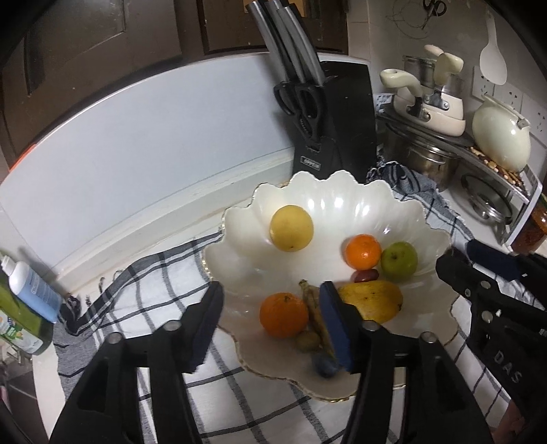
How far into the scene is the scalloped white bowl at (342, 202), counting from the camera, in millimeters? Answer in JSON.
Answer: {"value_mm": 294}
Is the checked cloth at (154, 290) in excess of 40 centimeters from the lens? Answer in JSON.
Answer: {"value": false}
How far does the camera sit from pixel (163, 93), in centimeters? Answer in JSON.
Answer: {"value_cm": 20.9}
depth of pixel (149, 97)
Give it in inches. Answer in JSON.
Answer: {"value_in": 7.9}
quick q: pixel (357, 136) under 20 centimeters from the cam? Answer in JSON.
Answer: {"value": false}
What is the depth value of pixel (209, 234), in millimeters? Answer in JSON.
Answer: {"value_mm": 322}
